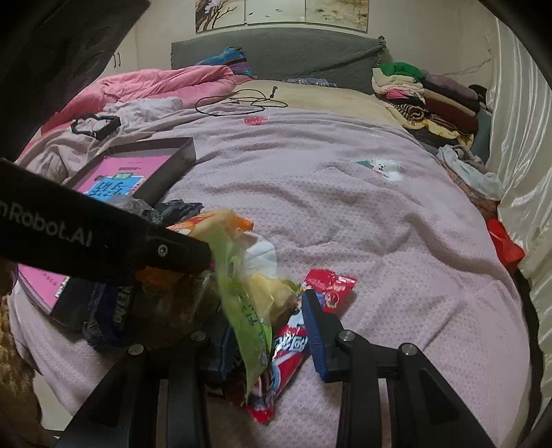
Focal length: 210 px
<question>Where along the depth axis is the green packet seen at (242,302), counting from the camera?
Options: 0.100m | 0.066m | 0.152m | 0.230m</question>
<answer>0.100m</answer>
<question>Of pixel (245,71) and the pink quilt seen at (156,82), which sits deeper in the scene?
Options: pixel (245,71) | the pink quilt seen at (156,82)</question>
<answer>pixel (245,71)</answer>
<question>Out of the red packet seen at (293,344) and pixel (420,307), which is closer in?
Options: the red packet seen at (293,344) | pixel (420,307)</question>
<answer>the red packet seen at (293,344)</answer>
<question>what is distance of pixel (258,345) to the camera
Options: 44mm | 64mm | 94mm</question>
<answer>94mm</answer>
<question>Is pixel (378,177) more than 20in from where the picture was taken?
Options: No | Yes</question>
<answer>No</answer>
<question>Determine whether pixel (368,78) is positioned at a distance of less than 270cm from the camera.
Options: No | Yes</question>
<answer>Yes</answer>
